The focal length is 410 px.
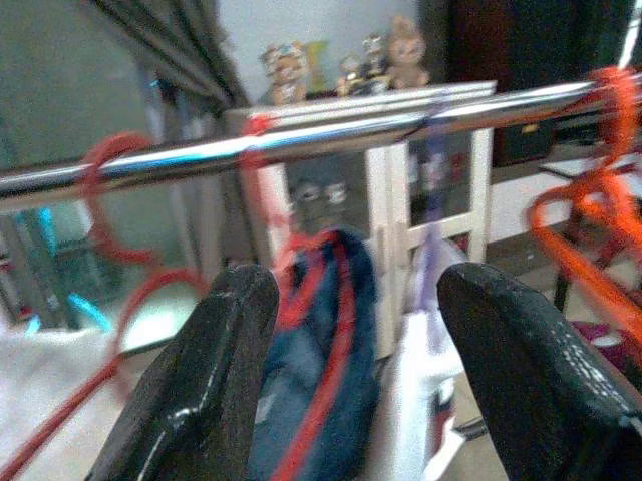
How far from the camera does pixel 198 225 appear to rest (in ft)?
3.75

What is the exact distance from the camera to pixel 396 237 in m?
1.03

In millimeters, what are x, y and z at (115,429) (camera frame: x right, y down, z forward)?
(-31, 29, 61)

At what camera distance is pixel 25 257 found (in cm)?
108.5

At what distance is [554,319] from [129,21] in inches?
49.27

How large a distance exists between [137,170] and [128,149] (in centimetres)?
1.3

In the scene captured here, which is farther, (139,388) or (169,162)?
(169,162)

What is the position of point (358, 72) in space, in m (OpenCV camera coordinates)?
(0.106, -0.517, 1.263)

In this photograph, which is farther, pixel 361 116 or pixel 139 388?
pixel 361 116

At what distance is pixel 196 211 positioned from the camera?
1.15 meters

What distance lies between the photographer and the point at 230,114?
108.5 centimetres

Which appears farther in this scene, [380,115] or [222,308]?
[380,115]

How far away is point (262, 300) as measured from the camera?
0.09 meters

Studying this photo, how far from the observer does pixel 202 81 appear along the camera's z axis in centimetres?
112.2

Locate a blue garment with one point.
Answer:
(322, 350)

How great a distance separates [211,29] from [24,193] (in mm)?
1051

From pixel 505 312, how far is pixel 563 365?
1.3 centimetres

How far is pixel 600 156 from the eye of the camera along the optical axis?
279mm
